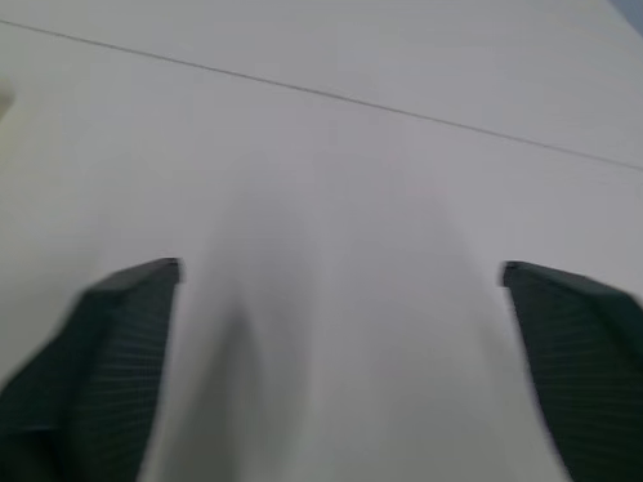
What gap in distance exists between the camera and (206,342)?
0.131 metres

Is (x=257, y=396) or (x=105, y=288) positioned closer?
(x=105, y=288)

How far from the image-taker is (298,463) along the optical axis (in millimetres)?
116

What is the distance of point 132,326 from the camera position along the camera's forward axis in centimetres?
7.4

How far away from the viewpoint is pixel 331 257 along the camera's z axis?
0.164 m

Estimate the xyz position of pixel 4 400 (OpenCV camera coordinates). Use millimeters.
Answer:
(-38, 19, 58)

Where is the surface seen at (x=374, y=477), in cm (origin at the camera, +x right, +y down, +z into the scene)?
(1.2, 5.5, 11.8)

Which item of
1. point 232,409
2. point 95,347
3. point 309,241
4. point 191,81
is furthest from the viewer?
point 191,81

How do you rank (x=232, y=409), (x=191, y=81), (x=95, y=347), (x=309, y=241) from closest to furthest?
1. (x=95, y=347)
2. (x=232, y=409)
3. (x=309, y=241)
4. (x=191, y=81)

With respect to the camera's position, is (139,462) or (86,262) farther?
(86,262)

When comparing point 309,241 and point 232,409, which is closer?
point 232,409

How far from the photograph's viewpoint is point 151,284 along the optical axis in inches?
3.36

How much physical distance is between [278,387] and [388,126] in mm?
145

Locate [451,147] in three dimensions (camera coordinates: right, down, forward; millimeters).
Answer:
(59, -43, 236)

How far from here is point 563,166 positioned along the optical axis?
0.252 metres

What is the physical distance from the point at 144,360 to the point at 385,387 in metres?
0.075

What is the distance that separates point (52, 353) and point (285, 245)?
10.4 centimetres

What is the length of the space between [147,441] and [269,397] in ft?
0.162

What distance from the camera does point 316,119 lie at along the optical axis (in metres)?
0.223

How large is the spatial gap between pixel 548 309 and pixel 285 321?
74mm

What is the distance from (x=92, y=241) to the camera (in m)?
0.143

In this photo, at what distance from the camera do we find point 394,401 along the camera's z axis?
0.133m

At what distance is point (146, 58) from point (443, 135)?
0.141 m
